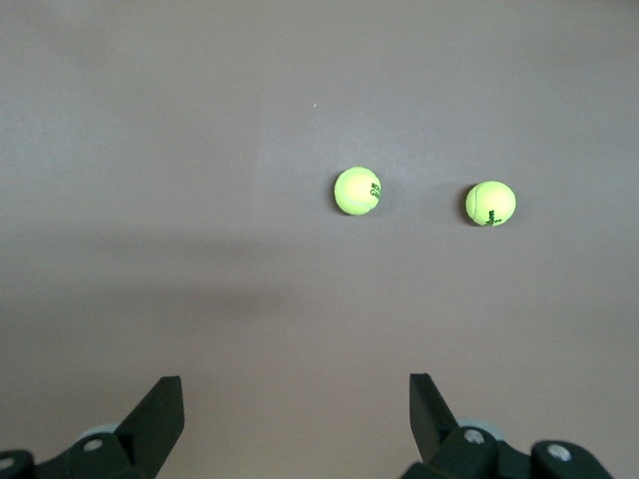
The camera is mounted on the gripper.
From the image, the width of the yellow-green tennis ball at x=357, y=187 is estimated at 6.5 cm.
